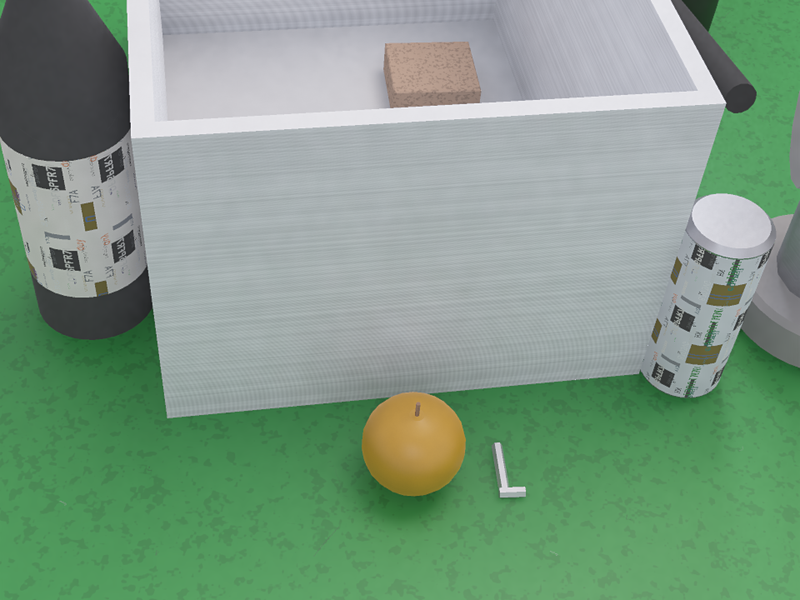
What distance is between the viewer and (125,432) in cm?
73.6

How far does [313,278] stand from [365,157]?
8.9 cm

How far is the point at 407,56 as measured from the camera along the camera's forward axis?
95.8 cm

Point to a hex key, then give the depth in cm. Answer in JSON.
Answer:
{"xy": [503, 475], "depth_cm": 72.5}

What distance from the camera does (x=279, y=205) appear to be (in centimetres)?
63.1

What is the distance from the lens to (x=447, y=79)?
3.086ft

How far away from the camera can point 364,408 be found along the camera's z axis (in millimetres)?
759

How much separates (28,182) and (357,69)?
36.4cm

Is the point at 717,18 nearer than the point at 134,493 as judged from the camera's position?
No

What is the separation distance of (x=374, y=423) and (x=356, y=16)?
0.446 metres

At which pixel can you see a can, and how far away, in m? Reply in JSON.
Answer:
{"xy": [707, 294], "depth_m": 0.707}

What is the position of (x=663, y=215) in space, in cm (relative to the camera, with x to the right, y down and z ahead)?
(14.7, -4.7, 68.5)

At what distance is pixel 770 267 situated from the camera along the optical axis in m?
0.816

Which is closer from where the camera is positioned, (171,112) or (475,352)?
(475,352)

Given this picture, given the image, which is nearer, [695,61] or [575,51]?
[695,61]

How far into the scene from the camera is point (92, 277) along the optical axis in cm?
74.3

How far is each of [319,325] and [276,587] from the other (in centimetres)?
14.8

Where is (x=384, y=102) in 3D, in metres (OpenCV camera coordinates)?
(-0.012, -0.154, 0.959)

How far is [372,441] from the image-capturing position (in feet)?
2.269
